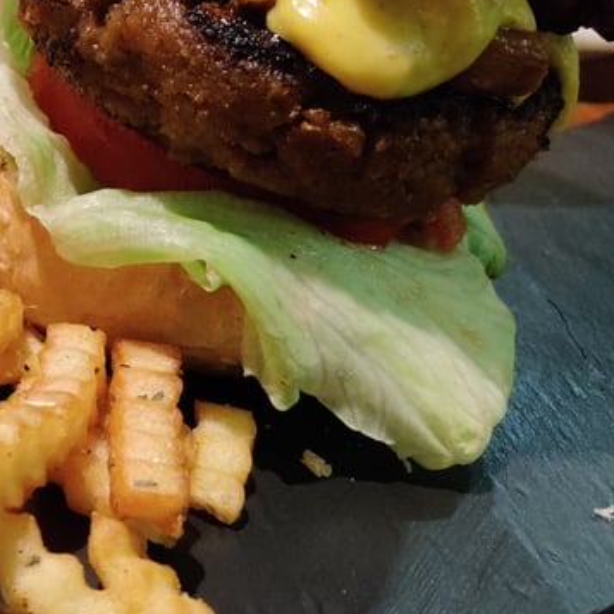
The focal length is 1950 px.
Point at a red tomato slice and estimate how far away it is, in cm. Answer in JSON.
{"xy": [169, 174], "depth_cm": 32.2}
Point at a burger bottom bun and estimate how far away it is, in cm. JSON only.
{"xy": [102, 288], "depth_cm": 31.7}
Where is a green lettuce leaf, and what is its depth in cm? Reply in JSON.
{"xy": [284, 279], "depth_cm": 30.6}
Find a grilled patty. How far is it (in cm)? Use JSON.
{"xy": [215, 7], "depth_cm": 30.1}
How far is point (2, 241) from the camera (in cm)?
32.5
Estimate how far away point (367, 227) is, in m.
0.320
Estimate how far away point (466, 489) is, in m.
0.307
